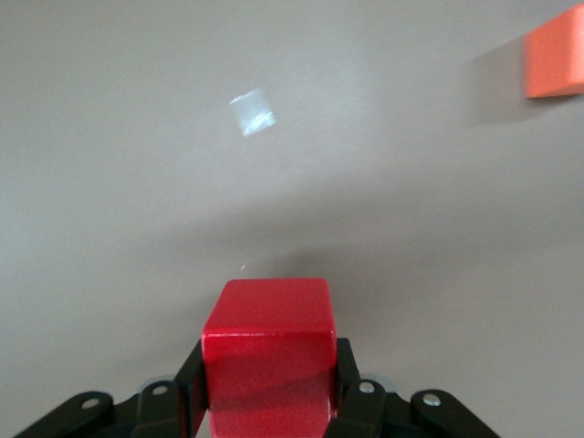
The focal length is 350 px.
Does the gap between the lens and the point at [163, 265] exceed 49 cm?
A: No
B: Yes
A

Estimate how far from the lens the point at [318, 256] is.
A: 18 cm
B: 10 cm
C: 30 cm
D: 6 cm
C

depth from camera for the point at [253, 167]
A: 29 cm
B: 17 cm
A

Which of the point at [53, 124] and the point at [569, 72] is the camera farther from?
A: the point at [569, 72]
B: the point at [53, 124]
B

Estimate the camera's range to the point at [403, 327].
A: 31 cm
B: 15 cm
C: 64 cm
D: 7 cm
A

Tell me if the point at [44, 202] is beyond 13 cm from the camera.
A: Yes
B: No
A

